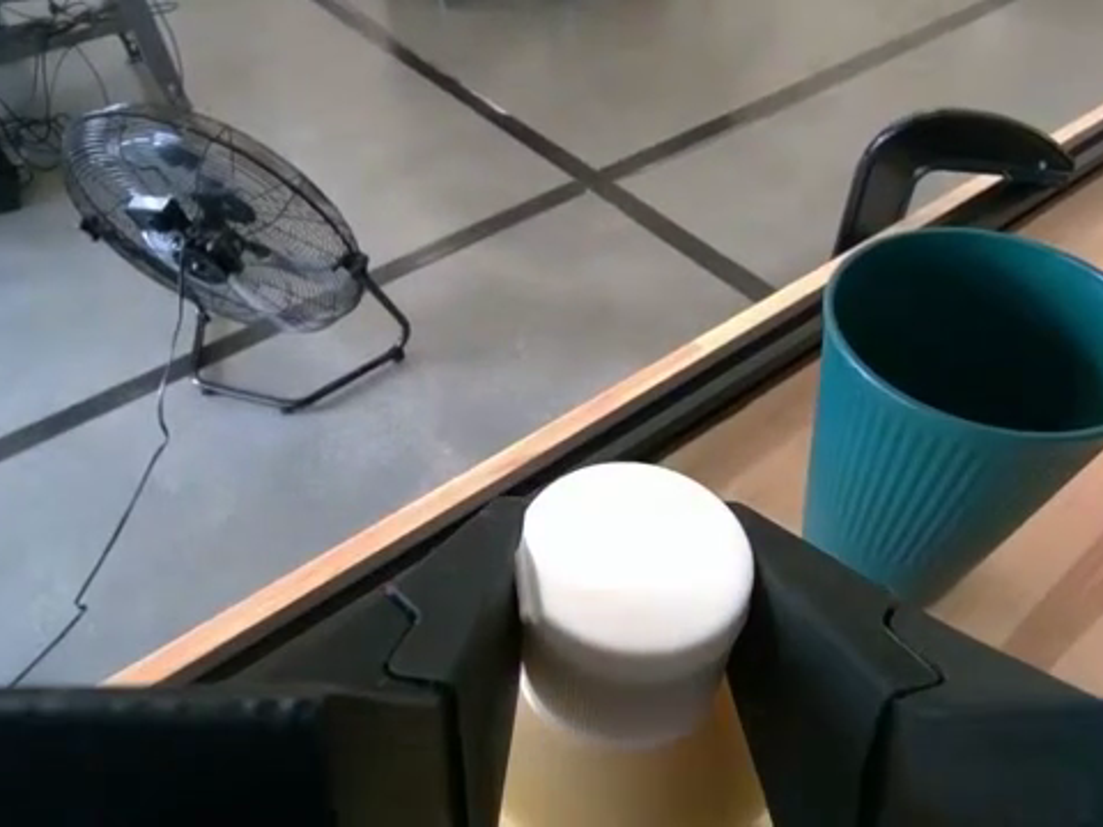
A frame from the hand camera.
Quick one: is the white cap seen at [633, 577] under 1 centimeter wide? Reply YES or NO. NO
